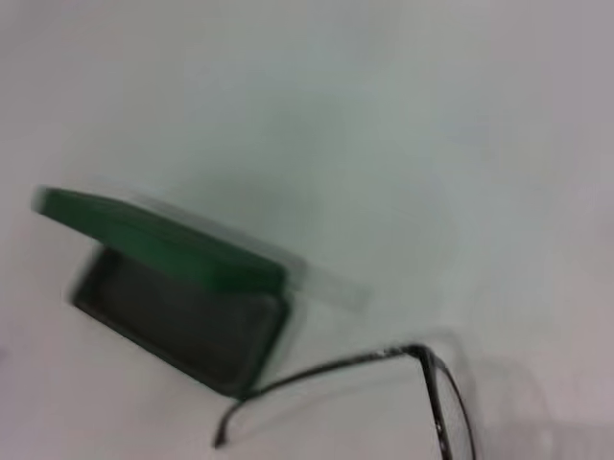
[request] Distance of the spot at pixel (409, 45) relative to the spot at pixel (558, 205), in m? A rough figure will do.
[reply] 0.16m
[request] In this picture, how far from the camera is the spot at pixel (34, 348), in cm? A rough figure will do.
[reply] 45cm
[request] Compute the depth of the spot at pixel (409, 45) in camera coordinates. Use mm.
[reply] 404mm
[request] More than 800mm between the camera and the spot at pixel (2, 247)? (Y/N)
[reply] N
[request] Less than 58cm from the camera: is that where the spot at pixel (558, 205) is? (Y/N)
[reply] Y
